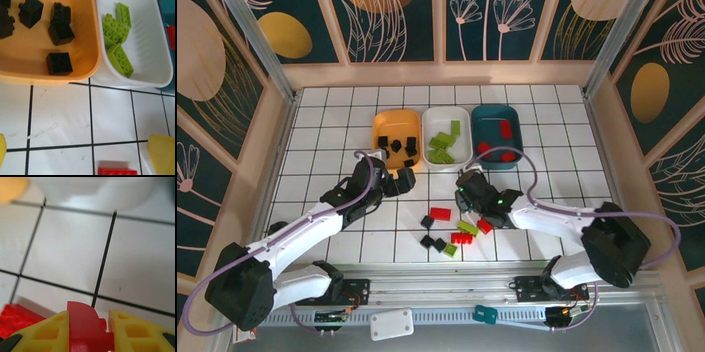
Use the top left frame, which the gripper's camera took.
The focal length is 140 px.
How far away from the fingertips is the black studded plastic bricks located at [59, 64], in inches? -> 5.5 in
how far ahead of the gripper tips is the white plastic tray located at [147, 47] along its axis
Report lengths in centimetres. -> 25.3 cm
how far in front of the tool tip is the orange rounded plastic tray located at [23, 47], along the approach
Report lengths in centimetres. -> 15.5 cm
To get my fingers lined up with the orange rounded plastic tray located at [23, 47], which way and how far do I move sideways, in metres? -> left: 0.079 m
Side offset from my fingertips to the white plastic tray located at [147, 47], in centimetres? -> right: 15.9 cm
